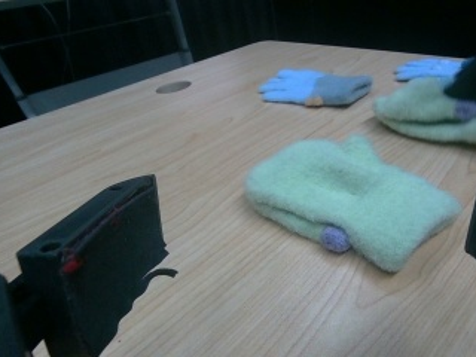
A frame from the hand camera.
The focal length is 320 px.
- gripper opening for the matching green mitten at (342, 197): 10.1 cm
- the fuzzy blue glove at (307, 87) depth (from camera): 35.5 cm
